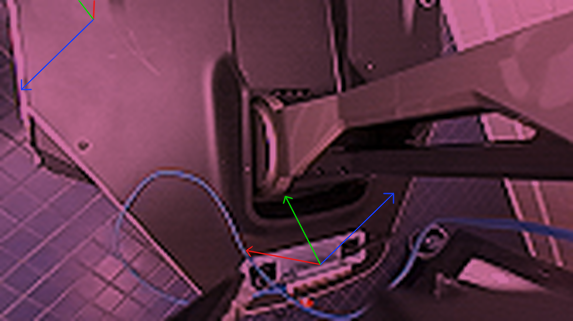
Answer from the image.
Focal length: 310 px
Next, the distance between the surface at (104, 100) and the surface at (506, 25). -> 106.7 centimetres
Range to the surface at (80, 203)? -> 59.4 centimetres
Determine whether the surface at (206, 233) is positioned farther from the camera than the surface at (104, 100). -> Yep
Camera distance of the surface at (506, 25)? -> 88.4 centimetres
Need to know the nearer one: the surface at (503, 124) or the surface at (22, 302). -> The surface at (22, 302)
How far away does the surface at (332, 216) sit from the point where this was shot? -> 48.3 centimetres
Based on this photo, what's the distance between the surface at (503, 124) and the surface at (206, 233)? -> 121.0 centimetres
